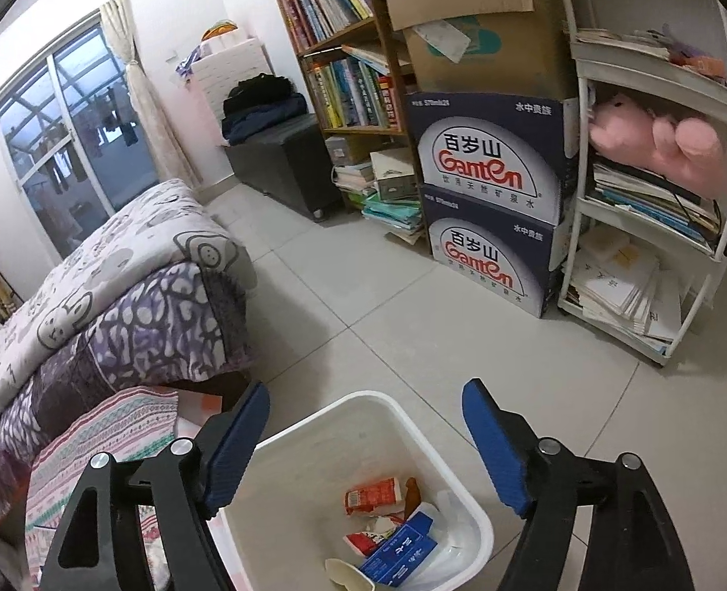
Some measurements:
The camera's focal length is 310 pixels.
### Quick one: depth of the surface at [495, 253]? Tell me briefly.
65.1 centimetres from the camera.

### Compare the depth of the surface at [241, 517] and the surface at [312, 502]. Which is farther? Tell me briefly.
The surface at [312, 502].

### How far from the camera would you say the surface at [564, 289] is? Tell me briefly.
Maybe 57.4 centimetres.

### Tell me if the surface at [156, 394] is beyond 30 centimetres from the camera.
Yes.

### In this picture, how far from the camera is the surface at [634, 317]? Tell me briefly.
44.4 centimetres.

### how far the surface at [495, 253] from the surface at [156, 394]
Tell me briefly.
74.7 centimetres or so.

### is the surface at [608, 302] further away than 100 centimetres from cam
No.

